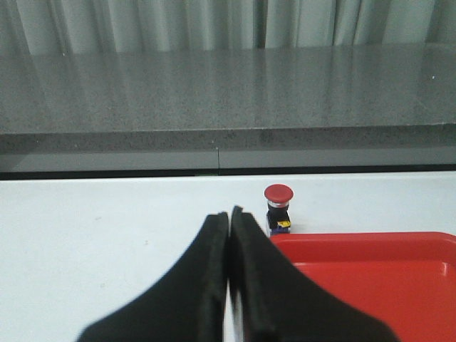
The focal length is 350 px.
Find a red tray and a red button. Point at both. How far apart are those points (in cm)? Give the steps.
Red tray: at (395, 276), depth ≈ 42.8 cm
Red button: at (276, 192), depth ≈ 46.7 cm
Difference in the image plane ≈ 16.8 cm
Depth difference = 46.7 - 42.8 = 3.9 cm
Straight-line distance = √(difference in the image plane² + depth difference²) = √(16.8² + 3.9²) = 17.2 cm
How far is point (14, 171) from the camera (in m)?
0.644
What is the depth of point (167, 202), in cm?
57.3
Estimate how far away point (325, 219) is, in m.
0.523
